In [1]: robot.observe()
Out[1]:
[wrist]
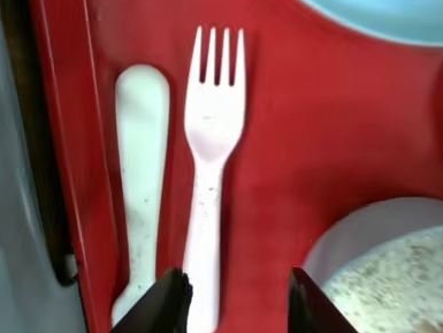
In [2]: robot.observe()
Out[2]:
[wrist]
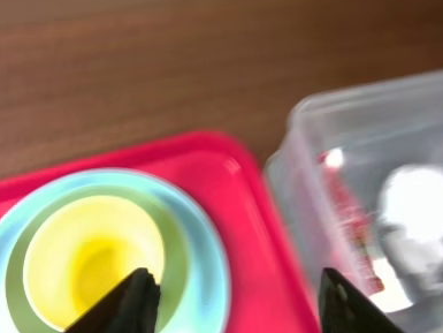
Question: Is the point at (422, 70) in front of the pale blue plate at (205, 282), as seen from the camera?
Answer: Nope

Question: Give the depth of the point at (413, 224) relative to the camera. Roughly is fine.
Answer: Approx. 329 mm

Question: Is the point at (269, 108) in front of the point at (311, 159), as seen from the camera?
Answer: Nope

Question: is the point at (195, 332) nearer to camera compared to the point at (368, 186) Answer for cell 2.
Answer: Yep

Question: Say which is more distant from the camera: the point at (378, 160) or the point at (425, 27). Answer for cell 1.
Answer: The point at (378, 160)

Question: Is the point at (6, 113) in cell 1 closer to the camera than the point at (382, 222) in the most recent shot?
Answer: Yep

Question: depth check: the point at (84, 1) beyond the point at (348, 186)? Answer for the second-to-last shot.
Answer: Nope

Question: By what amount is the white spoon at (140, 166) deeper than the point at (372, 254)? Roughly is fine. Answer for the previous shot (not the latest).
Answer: Approx. 27 mm

